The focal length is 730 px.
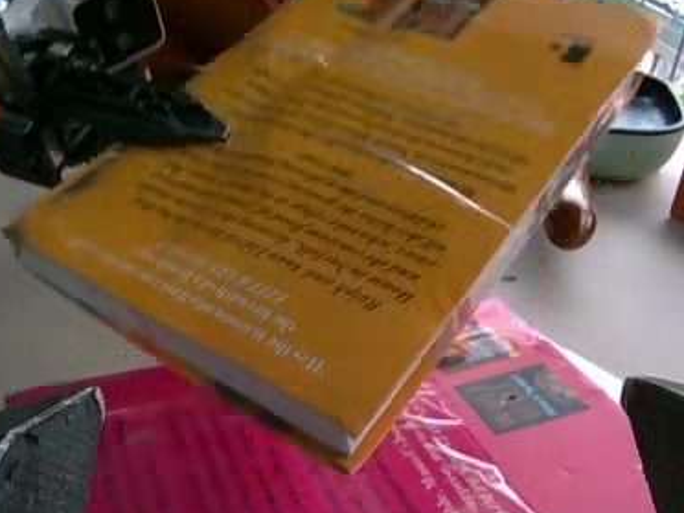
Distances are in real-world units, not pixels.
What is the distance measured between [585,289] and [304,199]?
0.26 meters

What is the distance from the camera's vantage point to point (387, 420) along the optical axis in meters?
0.20

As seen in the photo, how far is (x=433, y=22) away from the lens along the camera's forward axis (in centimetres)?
32.1

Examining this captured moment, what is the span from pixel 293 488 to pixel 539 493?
0.281ft

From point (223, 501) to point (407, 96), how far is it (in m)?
0.17

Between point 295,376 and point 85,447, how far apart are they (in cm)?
11.7

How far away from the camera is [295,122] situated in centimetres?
28.9

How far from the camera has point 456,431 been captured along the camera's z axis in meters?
0.27

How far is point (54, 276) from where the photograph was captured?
257 mm

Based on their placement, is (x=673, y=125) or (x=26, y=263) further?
(x=673, y=125)

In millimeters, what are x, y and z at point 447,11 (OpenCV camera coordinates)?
(45, -104, 325)

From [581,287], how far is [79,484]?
415 mm

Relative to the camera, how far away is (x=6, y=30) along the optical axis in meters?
0.28

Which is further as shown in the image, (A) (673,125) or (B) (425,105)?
(A) (673,125)

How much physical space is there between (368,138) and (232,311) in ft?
0.29

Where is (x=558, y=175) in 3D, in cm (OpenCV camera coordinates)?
(7.3, -2.7, 25.6)

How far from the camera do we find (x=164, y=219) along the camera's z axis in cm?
26.1

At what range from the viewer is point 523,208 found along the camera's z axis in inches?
9.58

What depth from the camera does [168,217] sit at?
0.26 metres

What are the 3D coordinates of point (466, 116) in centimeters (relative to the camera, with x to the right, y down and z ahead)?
(4.5, -5.1, 27.7)

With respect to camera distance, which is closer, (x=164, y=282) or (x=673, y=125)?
(x=164, y=282)
